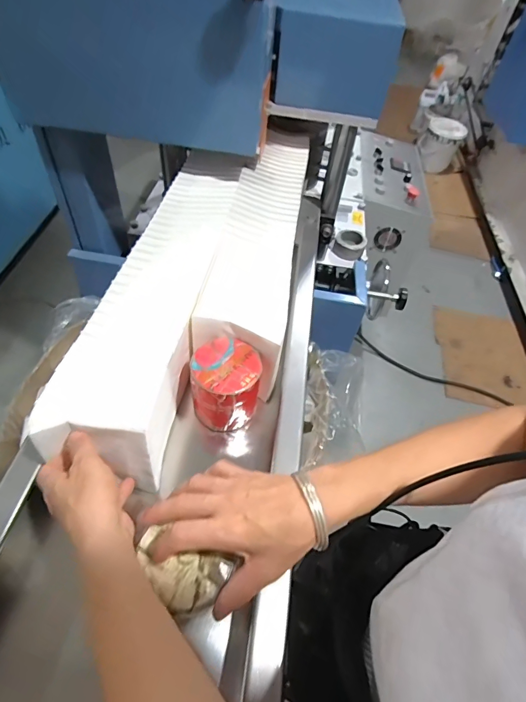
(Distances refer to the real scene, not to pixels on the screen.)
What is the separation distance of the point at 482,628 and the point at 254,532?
6.18 inches

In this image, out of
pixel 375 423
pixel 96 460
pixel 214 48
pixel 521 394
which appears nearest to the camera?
pixel 96 460

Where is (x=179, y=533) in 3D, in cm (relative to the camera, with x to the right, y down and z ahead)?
(-6.6, 14.4, 30.8)

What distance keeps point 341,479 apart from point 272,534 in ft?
0.240

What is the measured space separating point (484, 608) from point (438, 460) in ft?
0.461

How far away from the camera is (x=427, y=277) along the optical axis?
6.846 ft

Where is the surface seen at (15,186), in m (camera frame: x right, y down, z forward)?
(-0.990, -0.659, 1.561)

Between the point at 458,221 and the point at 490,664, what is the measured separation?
8.543 ft

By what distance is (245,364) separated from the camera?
473 millimetres

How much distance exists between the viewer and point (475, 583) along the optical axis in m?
0.215

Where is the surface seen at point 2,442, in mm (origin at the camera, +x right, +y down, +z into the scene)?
(-456, 160, 685)

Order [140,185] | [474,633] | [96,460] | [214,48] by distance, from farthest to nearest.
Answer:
[140,185] > [214,48] > [96,460] > [474,633]

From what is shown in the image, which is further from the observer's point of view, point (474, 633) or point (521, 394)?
point (521, 394)

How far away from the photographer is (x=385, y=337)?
1658 mm

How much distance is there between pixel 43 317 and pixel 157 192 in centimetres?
102.1

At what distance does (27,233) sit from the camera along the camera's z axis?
64.96 inches

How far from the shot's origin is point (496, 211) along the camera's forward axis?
2.180 m

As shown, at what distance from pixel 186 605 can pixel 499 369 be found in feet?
5.612

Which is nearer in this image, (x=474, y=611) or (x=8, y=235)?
(x=474, y=611)

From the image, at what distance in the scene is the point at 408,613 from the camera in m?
0.251

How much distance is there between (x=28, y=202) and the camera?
1.617 meters

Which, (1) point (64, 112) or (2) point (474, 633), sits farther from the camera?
(1) point (64, 112)

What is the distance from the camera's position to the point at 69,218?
0.824 m
